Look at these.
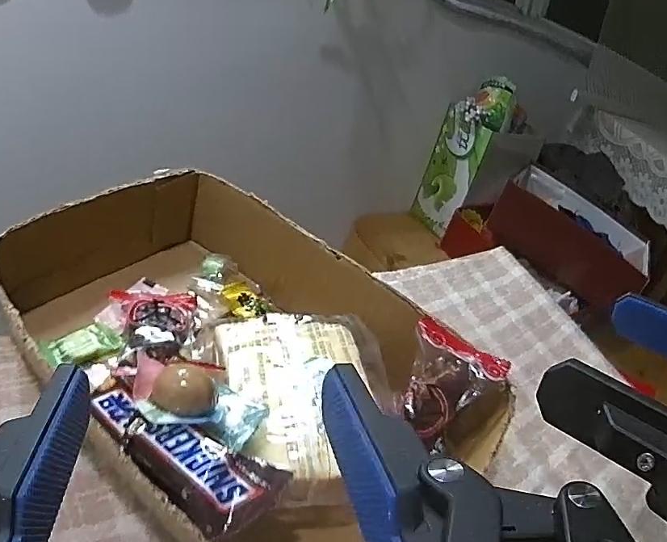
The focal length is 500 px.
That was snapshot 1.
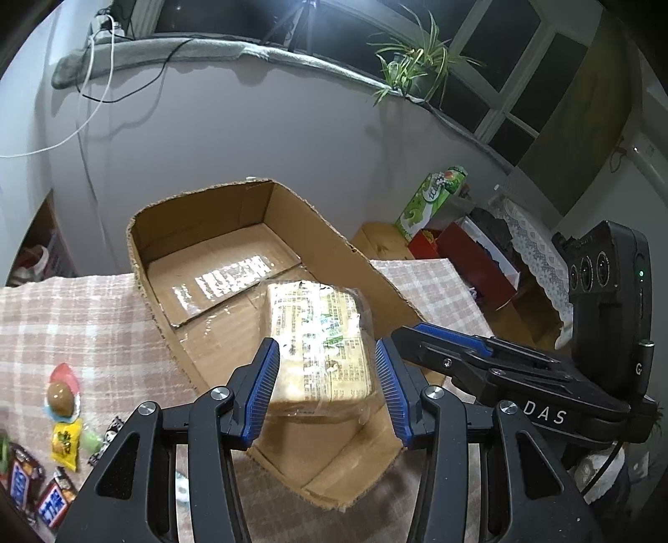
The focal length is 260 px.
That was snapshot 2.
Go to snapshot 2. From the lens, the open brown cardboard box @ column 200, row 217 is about 22.5 centimeters away.
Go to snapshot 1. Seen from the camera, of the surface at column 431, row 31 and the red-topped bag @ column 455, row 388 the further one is the surface at column 431, row 31.
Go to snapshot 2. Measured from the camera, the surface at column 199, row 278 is 21.6 centimeters away.
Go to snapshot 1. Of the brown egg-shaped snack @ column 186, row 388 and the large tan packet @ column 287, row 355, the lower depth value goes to the brown egg-shaped snack.
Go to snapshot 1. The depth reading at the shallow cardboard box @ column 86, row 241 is 27.7 centimeters.
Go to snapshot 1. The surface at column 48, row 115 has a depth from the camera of 51.6 centimeters.
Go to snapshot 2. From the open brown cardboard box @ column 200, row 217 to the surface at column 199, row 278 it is 6.0 centimeters.
